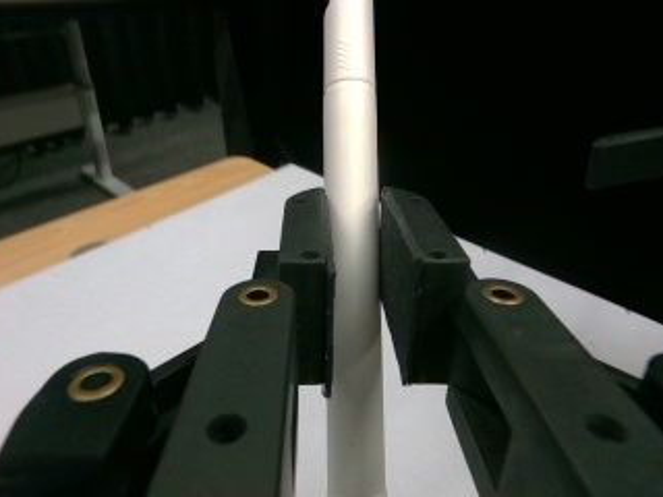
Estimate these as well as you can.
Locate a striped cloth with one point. No striped cloth in this image
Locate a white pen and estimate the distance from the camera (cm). (x=351, y=208), 9.4 centimeters
